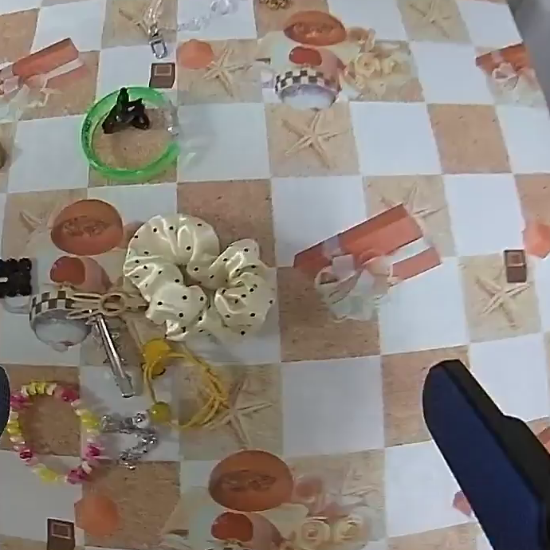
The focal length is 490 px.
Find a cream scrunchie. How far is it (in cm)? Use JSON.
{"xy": [167, 245], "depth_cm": 31.8}
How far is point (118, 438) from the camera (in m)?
0.293
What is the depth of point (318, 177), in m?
0.345
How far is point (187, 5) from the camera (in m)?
0.401
